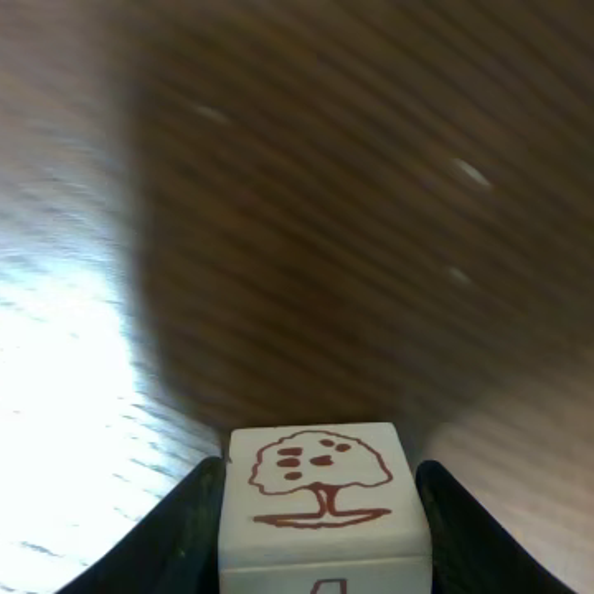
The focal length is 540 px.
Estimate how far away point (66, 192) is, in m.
0.08
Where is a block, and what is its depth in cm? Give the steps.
Position in the image: (325, 533)
Edges: (223, 508), (421, 508)
Span in the image = 421 - 223 = 198 px
Real span ≈ 2.9 cm
Depth = focal length × real span / span in the image = 540 × 2.9 / 198 = 7.9 cm
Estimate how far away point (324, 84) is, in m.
0.08
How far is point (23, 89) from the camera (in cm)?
7.5
